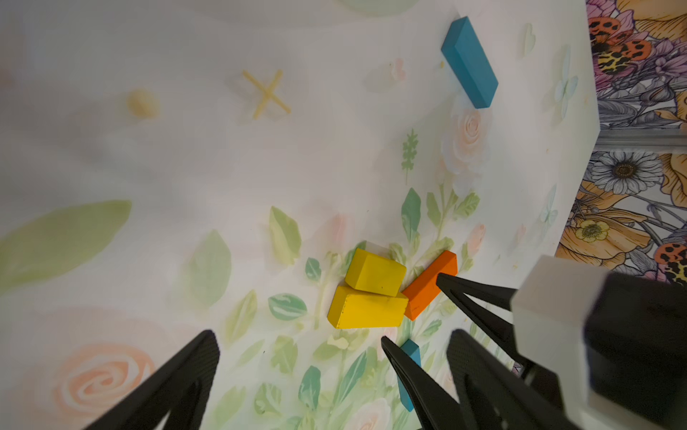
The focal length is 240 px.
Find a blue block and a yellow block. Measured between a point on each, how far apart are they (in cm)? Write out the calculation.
Blue block: at (461, 48), depth ≈ 22.3 cm
Yellow block: at (359, 309), depth ≈ 20.9 cm
Gap across the image ≈ 24.1 cm
Depth gap = 22.3 - 20.9 = 1.4 cm
Straight-line distance = √(gap across the image² + depth gap²) = √(24.1² + 1.4²) = 24.1 cm
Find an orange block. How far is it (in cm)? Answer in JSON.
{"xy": [423, 290], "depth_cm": 26.0}
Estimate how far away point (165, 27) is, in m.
0.114
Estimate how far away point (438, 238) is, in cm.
28.2
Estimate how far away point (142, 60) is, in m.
0.112
